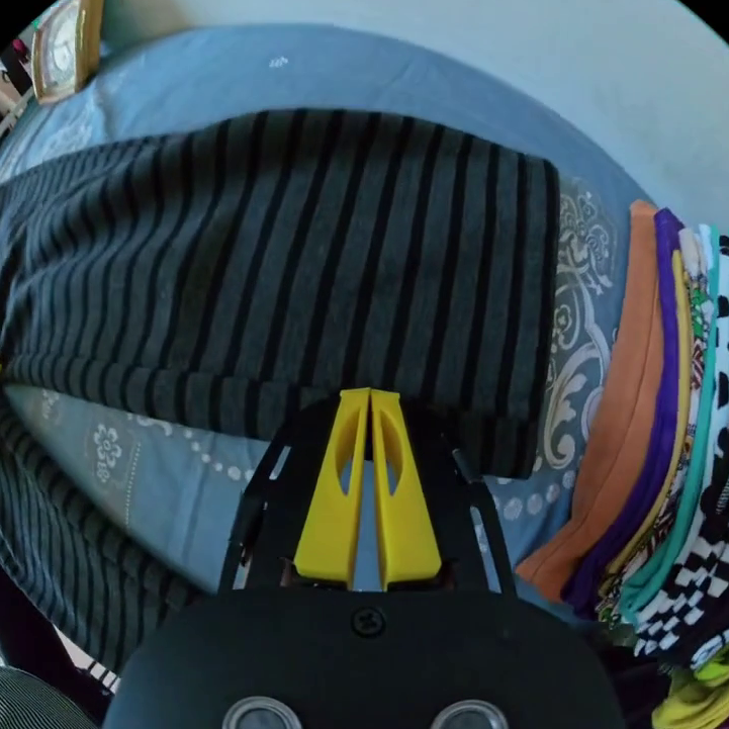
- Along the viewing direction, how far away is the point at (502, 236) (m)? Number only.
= 0.190
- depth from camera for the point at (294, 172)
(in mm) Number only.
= 189
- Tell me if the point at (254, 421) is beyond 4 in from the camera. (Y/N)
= Y
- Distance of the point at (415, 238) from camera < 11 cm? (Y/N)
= N
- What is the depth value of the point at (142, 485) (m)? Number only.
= 0.184
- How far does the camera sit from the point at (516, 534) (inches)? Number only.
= 7.4
